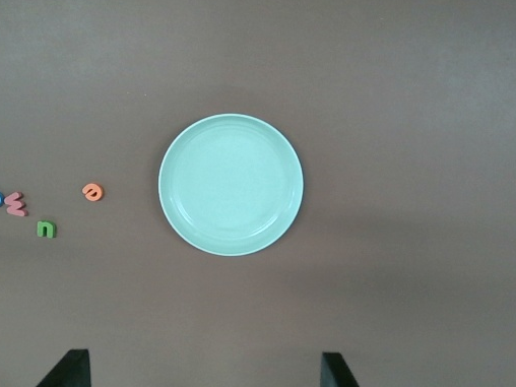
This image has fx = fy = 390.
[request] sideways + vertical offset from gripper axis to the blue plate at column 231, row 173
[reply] 0.9 centimeters to the right, 7.7 centimeters up
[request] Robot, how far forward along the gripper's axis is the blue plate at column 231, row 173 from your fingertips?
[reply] approx. 40.4 centimeters
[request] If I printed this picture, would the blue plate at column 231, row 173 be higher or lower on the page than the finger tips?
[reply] higher
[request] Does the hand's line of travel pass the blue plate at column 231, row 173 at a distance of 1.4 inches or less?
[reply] nope
